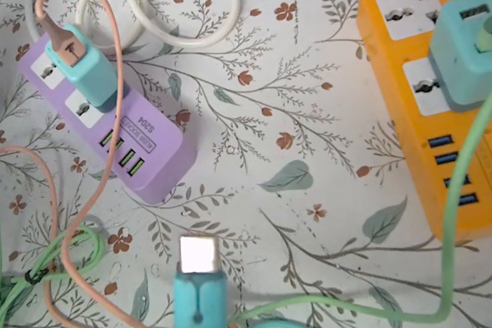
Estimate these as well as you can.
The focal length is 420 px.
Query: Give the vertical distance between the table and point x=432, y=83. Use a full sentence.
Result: Relative to the table, the height of point x=432, y=83 is 28 mm.
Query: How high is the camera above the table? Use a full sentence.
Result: The lens's height over the table is 269 mm.
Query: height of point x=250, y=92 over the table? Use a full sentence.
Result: Relative to the table, the height of point x=250, y=92 is 0 mm.
